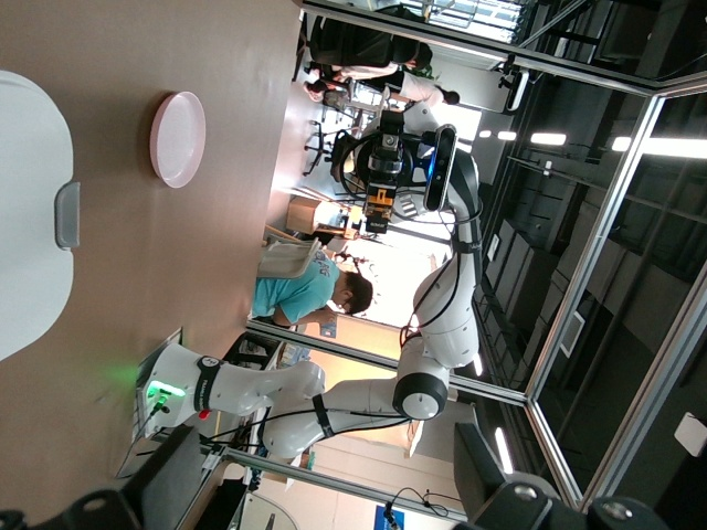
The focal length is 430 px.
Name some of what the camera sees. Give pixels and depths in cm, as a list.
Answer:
- pink plate [178,138]: 80.7 cm

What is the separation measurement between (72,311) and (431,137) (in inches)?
23.35

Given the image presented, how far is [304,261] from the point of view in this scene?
6.791 feet

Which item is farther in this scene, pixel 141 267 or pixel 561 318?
pixel 561 318

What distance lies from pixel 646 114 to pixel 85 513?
1.593 meters

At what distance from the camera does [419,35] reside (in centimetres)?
131.3

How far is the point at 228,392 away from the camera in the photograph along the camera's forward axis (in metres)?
0.951

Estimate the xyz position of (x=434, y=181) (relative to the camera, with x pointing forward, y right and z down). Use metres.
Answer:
(0.569, 0.103, -0.117)

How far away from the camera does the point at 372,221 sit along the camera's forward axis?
57.9 cm

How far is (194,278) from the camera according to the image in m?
1.069

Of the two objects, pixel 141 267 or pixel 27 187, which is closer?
pixel 27 187

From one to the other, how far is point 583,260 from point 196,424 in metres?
1.645

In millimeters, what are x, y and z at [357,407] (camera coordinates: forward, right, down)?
(866, 0, 280)

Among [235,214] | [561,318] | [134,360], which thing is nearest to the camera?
[134,360]

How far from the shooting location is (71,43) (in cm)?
52.9

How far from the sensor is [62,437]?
705mm

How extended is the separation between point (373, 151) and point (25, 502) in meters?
0.751

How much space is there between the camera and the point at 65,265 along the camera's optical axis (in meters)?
0.401
